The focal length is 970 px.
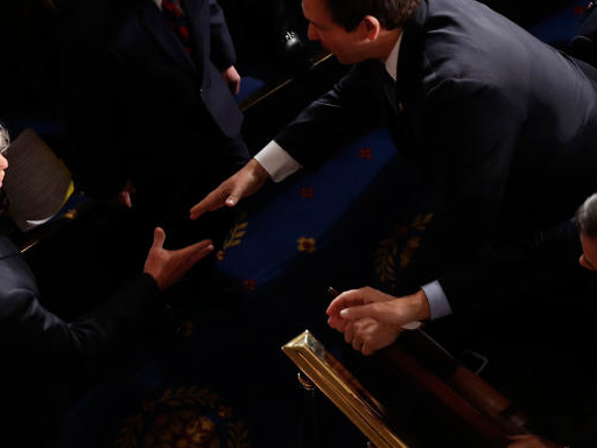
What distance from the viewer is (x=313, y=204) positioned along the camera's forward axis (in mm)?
3840

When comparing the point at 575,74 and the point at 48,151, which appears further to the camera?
the point at 48,151

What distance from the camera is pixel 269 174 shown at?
9.53 feet

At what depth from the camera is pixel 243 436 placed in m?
3.18

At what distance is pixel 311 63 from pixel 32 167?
1.24 metres

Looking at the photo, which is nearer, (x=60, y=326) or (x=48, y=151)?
(x=60, y=326)

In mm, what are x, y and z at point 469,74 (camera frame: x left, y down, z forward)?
(-407, -357, 2319)

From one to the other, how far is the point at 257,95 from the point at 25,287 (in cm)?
174

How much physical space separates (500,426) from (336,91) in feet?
4.19

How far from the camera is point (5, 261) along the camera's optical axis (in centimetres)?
232

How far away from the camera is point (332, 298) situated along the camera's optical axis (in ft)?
7.23

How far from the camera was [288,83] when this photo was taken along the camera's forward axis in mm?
3926

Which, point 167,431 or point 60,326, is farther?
point 167,431

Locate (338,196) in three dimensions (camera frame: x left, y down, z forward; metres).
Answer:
(-0.16, -0.11, 3.86)

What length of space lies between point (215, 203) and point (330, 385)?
0.89 meters

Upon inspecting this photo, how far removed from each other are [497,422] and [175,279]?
1099 millimetres

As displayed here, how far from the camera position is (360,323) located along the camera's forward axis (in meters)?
2.08

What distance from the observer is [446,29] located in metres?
2.39

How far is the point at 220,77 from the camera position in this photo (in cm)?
323

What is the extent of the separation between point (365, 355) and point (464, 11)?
951 mm

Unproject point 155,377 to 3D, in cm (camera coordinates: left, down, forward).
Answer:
(50, 54, 336)
